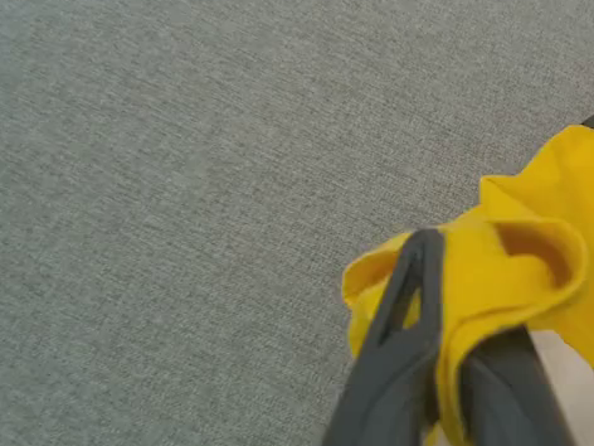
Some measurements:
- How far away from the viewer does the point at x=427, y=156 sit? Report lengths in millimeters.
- About 236 millimetres.
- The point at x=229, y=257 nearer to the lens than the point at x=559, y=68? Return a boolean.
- True
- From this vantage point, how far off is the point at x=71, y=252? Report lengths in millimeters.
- About 223 millimetres.
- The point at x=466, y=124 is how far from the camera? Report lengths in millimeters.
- About 244 millimetres.
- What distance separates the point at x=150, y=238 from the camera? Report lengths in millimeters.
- About 224 millimetres.
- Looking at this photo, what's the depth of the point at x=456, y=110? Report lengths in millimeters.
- About 246 millimetres.
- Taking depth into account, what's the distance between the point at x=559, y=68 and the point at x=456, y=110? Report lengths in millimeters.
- About 60 millimetres.
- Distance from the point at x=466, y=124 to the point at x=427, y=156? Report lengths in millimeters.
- About 24 millimetres.
